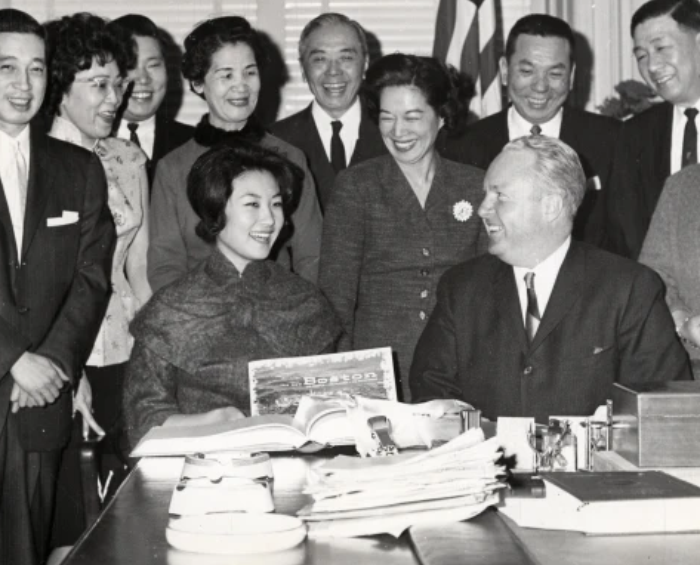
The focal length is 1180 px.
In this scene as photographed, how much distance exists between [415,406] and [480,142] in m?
1.97

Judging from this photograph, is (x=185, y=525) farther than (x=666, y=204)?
No

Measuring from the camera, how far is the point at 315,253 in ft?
13.3

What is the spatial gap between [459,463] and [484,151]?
2.48 metres

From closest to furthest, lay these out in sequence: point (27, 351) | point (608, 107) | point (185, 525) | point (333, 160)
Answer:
point (185, 525)
point (27, 351)
point (333, 160)
point (608, 107)

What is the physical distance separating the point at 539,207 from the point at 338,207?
3.25 feet

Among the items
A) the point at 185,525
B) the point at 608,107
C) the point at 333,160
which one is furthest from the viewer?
the point at 608,107

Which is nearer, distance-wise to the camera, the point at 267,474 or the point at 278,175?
the point at 267,474

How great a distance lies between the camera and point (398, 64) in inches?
152

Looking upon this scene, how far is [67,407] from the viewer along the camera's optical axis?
360 centimetres

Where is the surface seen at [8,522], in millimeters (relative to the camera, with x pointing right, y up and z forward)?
(-1012, -712, 3552)

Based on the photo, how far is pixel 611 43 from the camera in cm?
579

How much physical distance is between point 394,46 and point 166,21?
1149mm

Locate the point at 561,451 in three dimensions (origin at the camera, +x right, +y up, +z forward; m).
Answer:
(0.43, -0.34, 2.40)

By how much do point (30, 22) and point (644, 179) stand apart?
7.06 feet

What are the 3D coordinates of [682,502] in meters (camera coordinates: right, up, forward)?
(0.53, -0.35, 1.88)

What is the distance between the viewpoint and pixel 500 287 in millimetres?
3080

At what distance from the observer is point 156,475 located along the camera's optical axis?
2.44 metres

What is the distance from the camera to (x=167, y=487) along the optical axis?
2.32 meters

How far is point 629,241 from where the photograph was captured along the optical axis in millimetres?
4145

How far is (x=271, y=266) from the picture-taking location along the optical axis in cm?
346

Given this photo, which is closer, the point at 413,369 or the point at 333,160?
the point at 413,369

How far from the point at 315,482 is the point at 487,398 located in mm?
995
